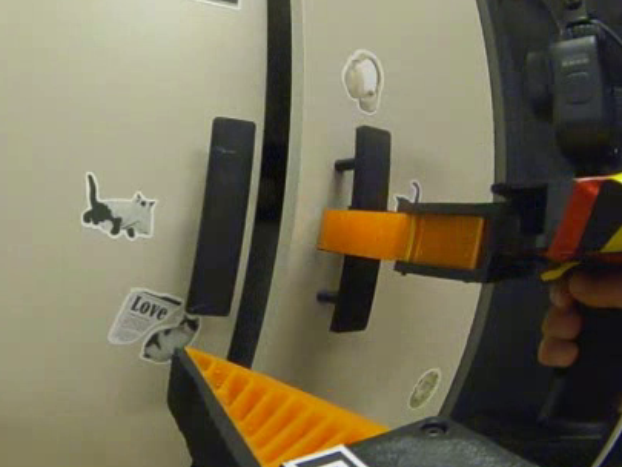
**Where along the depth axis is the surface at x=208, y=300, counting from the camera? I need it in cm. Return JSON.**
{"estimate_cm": 32.3}

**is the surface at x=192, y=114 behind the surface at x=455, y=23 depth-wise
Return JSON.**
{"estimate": false}

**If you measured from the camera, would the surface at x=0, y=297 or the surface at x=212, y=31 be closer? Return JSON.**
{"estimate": "surface at x=0, y=297"}

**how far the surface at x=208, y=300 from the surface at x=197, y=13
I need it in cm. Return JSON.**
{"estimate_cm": 24.2}

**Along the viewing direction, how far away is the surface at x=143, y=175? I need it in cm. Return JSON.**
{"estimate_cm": 32.6}

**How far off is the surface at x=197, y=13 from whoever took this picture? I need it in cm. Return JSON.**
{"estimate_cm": 33.8}

